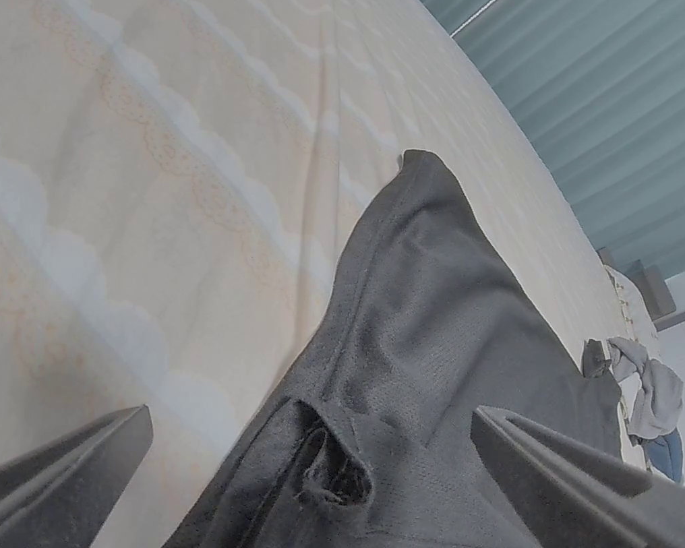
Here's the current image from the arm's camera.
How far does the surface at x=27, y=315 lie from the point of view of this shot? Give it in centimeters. 7.0 centimeters
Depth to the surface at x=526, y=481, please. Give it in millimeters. 72 millimeters
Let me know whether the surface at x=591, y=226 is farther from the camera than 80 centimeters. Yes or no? yes
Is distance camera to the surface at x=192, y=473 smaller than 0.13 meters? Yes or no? yes
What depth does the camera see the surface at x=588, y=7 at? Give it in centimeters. 101.4 centimeters
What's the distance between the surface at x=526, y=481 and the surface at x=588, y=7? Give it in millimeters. 1740 millimeters
